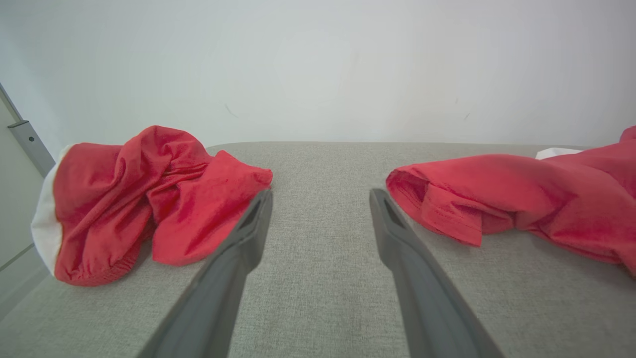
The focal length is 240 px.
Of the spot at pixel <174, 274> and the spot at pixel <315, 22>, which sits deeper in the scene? the spot at pixel <315, 22>
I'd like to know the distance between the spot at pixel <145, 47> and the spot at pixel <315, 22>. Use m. approx. 0.417 m
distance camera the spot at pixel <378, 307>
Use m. approx. 0.191 m
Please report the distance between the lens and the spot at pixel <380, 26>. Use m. approx. 0.500 m
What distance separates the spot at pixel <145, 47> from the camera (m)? approx. 0.567 m
